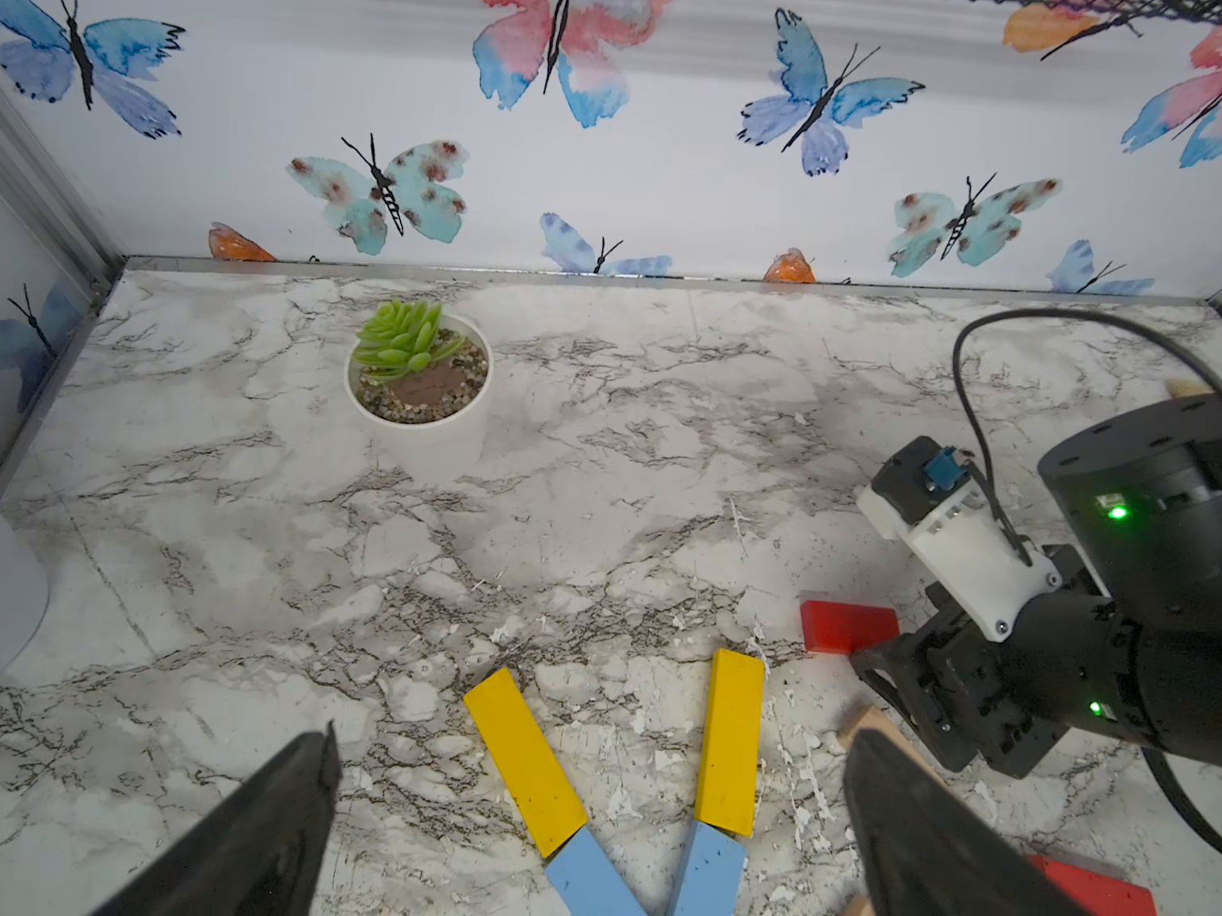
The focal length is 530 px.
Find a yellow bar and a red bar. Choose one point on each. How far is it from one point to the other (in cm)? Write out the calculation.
Yellow bar: pixel (537, 782), depth ~ 29.6 cm
Red bar: pixel (844, 627), depth ~ 35.9 cm
Difference in the image plane ~ 21.1 cm
Depth difference = 35.9 - 29.6 = 6.3 cm
Distance = sqrt(difference in the image plane**2 + depth difference**2) = sqrt(21.1**2 + 6.3**2) = 22.0 cm
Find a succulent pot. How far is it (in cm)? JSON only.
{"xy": [437, 448], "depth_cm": 34.9}
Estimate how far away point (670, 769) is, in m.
0.32
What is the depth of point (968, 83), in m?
0.42
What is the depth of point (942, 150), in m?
0.47
